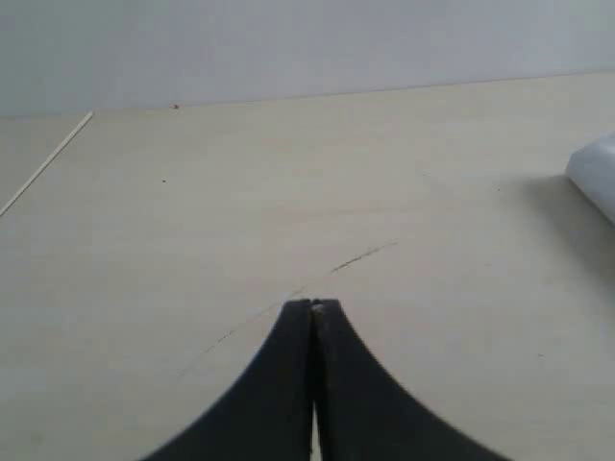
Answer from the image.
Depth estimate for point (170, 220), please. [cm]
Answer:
46.4 centimeters.
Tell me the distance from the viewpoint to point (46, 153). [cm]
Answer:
61.4 centimeters.
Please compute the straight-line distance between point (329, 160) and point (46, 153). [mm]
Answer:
370 millimeters.
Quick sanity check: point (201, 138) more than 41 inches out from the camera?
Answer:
No.
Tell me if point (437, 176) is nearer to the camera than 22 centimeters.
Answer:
No.
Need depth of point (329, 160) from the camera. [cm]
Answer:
52.7 centimeters.
